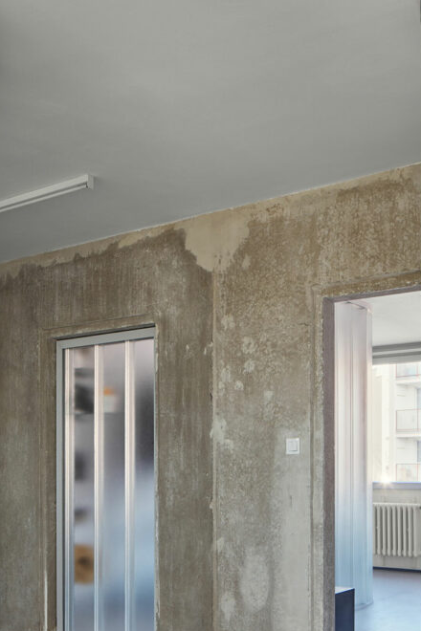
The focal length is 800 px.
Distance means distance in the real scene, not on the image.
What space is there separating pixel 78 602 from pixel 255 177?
11.0ft

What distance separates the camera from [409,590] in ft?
27.1

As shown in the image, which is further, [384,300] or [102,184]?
[384,300]

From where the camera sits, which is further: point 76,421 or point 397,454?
point 397,454

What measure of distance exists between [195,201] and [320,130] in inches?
49.7

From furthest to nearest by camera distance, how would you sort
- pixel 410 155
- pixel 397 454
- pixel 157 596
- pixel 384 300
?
pixel 397 454
pixel 384 300
pixel 157 596
pixel 410 155

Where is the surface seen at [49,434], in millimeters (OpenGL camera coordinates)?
(-1227, -907, -6044)

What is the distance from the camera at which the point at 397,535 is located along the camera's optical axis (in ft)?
31.8

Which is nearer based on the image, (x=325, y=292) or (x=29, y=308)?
(x=325, y=292)

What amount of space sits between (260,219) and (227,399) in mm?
1148

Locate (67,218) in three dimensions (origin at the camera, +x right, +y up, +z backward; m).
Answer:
(-0.95, 0.63, -5.44)

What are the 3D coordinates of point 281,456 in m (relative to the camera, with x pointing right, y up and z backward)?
(0.43, -0.85, -4.80)

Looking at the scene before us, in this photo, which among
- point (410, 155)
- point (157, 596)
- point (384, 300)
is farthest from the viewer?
point (384, 300)

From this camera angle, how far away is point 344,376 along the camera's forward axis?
7.53 metres

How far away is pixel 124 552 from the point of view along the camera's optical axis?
5580 mm

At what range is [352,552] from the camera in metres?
7.23

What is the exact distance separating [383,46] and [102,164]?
1794 mm

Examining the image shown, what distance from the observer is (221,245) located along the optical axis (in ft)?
17.4

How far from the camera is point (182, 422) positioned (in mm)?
5285

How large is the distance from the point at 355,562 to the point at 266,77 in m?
5.12

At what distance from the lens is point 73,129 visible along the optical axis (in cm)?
407

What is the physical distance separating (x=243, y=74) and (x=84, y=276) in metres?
2.79

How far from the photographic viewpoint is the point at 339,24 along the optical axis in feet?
10.2
